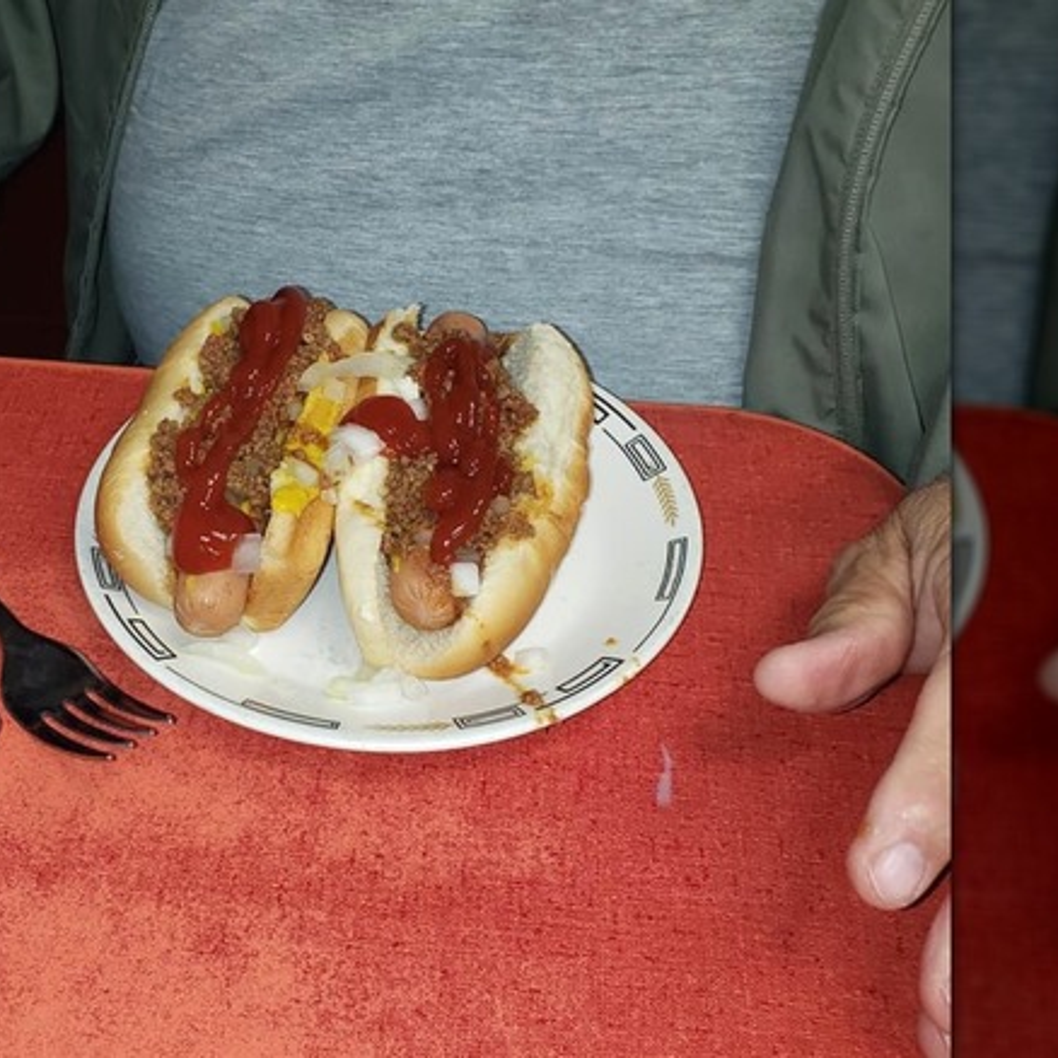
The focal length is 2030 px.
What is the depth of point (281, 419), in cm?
79.0
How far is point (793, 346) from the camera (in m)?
0.825
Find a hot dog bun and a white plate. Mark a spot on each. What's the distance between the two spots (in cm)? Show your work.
Hot dog bun: pixel (508, 554), depth ~ 72.9 cm
White plate: pixel (477, 706), depth ~ 67.8 cm
Difference across the image ~ 5.3 cm
Depth difference = 72.9 - 67.8 = 5.1 cm
Total distance = sqrt(difference across the image**2 + depth difference**2) = sqrt(5.3**2 + 5.1**2) = 7.4 cm
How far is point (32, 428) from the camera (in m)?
0.786
